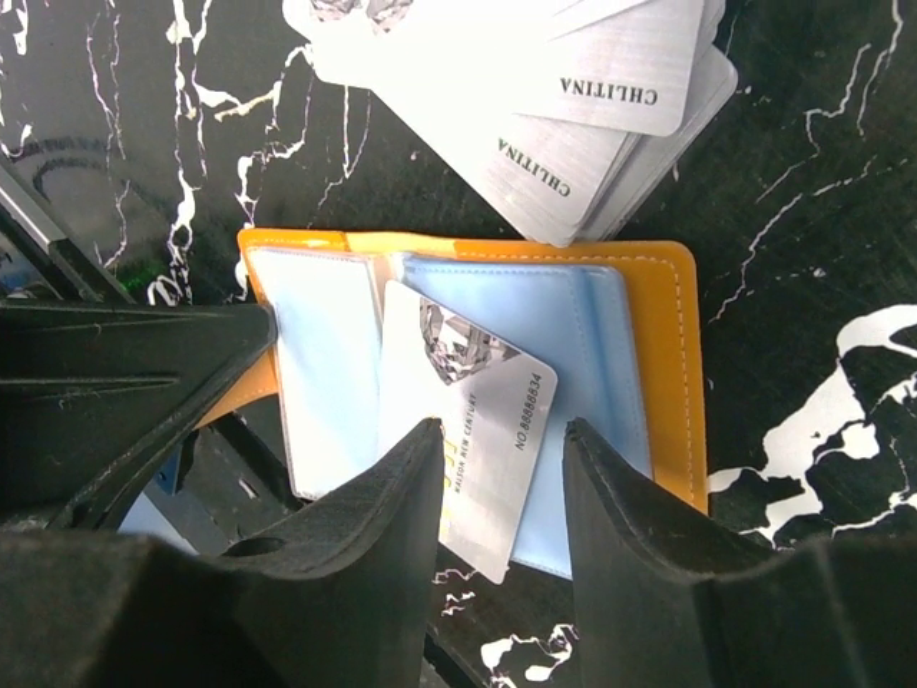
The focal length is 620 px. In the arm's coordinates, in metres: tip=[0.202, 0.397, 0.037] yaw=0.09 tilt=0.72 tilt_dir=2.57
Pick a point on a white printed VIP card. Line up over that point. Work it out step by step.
White printed VIP card: pixel (460, 379)
Going straight down, the gripper lands at: (520, 414)
Gap right in the image ≈ -0.018 m
Gap up in the image ≈ 0.005 m
Image right, in the arm's axes = (cos(yaw), sin(yaw)) = (cos(0.09), sin(0.09)) = (0.996, 0.090)
Image up, in the arm's axes = (-sin(yaw), cos(yaw)) = (-0.090, 0.996)
Move = gap right × image right + gap up × image up = -0.018 × (0.996, 0.090) + 0.005 × (-0.090, 0.996) = (-0.018, 0.003) m
New position = tip + move = (0.202, 0.397) + (-0.018, 0.003) = (0.184, 0.400) m
Distance to move = √((-0.018)² + 0.003²) = 0.018 m
Lined up before moving (within 0.02 m)? 0.018 < 0.02, so yes
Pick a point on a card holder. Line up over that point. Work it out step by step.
Card holder: pixel (552, 307)
Going straight down, the gripper lands at: (520, 414)
Gap right in the image ≈ 0.009 m
Gap up in the image ≈ 0.030 m
Image right, in the arm's axes = (cos(yaw), sin(yaw)) = (cos(0.09), sin(0.09)) = (0.996, 0.090)
Image up, in the arm's axes = (-sin(yaw), cos(yaw)) = (-0.090, 0.996)
Move = gap right × image right + gap up × image up = 0.009 × (0.996, 0.090) + 0.030 × (-0.090, 0.996) = (0.006, 0.031) m
New position = tip + move = (0.202, 0.397) + (0.006, 0.031) = (0.208, 0.428) m
Distance to move = √(0.006² + 0.031²) = 0.032 m
Lined up before moving (within 0.02 m)? 0.032 ≥ 0.02, so no
